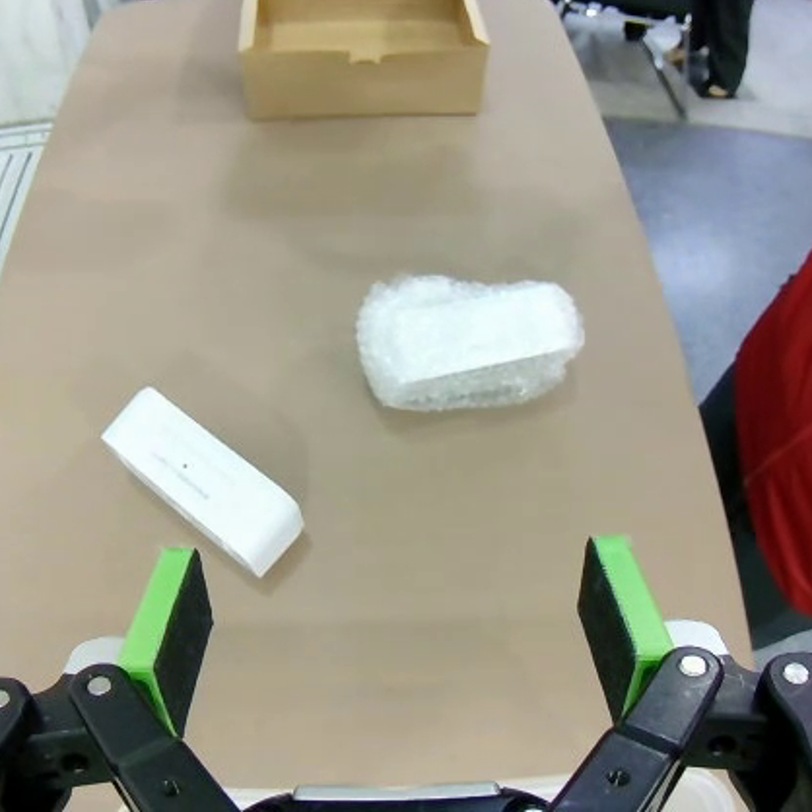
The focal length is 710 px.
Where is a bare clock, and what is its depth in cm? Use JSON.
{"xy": [203, 480], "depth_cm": 41.7}
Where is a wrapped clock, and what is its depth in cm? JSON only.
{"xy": [465, 344], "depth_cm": 46.3}
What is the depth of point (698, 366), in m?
1.63
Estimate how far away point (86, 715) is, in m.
0.09
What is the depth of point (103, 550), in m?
0.46
